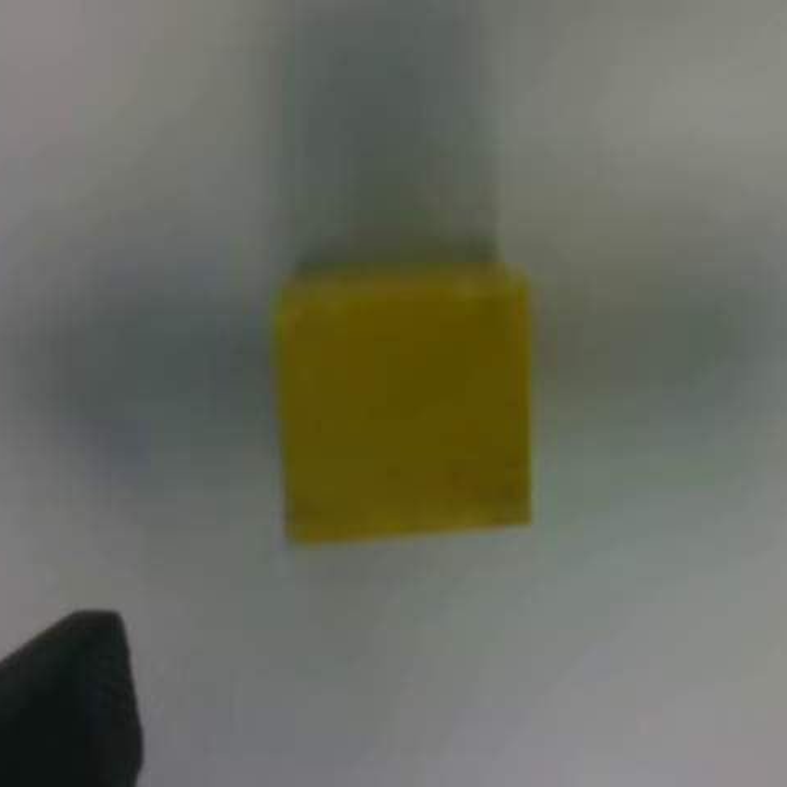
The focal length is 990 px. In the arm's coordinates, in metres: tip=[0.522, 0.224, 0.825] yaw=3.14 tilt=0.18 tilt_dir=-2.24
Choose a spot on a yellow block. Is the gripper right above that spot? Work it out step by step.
Yellow block: pixel (404, 417)
Going straight down, the gripper lands at: (503, 514)
Gap right in the image ≈ -0.015 m
Gap up in the image ≈ 0.017 m
Image right, in the arm's axes = (cos(yaw), sin(yaw)) = (cos(3.14), sin(3.14)) = (-1.000, 0.002)
Image up, in the arm's axes = (-sin(yaw), cos(yaw)) = (-0.002, -1.000)
Move = gap right · image right + gap up · image up = -0.015 · (-1.000, 0.002) + 0.017 · (-0.002, -1.000) = (0.015, -0.017) m
New position = tip + move = (0.522, 0.224) + (0.015, -0.017) = (0.537, 0.207) m
Distance to move = √(0.015² + (-0.017)²) = 0.023 m
Lined up (within 0.02 m)? 0.023 ≥ 0.02, so no
